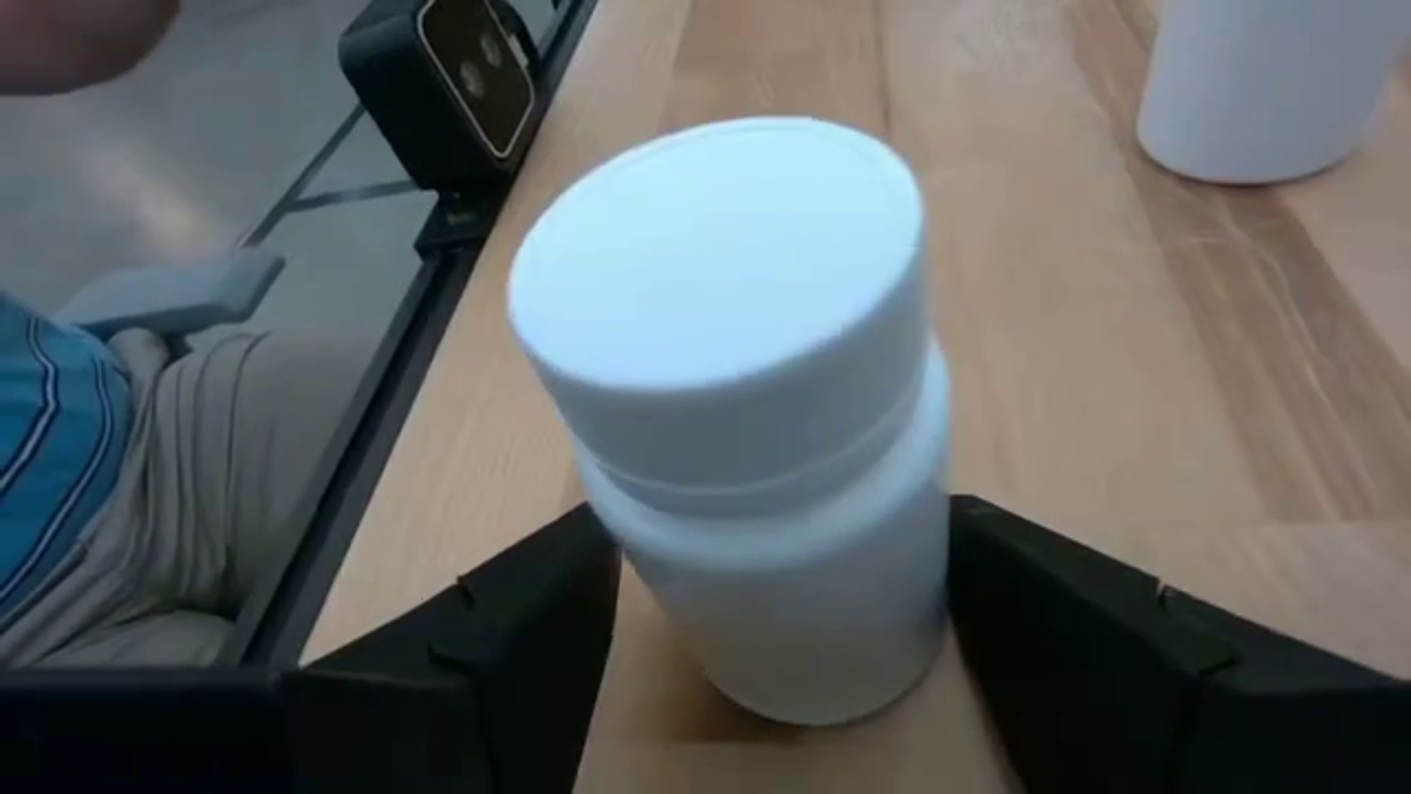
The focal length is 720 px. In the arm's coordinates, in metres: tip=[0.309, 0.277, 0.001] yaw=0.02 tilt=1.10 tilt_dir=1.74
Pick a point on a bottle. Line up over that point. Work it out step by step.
Bottle: pixel (722, 327)
Where the gripper would land: (778, 524)
Gap right in the image ≈ 0.008 m (measured in the arm's xy plane; from this camera angle, the point appears left of the landing spot)
Gap up in the image ≈ -0.018 m (measured in the arm's xy plane; from this camera angle, the point appears above the landing spot)
Image right, in the arm's axes = (cos(yaw), sin(yaw)) = (cos(0.02), sin(0.02)) = (1.000, 0.020)
Image up, in the arm's axes = (-sin(yaw), cos(yaw)) = (-0.020, 1.000)
Move = gap right × image right + gap up × image up = 0.008 × (1.000, 0.020) + (-0.018) × (-0.020, 1.000) = (0.008, -0.018) m
Target = tip + move = (0.309, 0.277) + (0.008, -0.018) = (0.317, 0.259) m
Distance to move = √(0.008² + (-0.018)²) = 0.01970 m
Lined up to begin with (within 0.02 m)? 0.01970 < 0.02, so yes
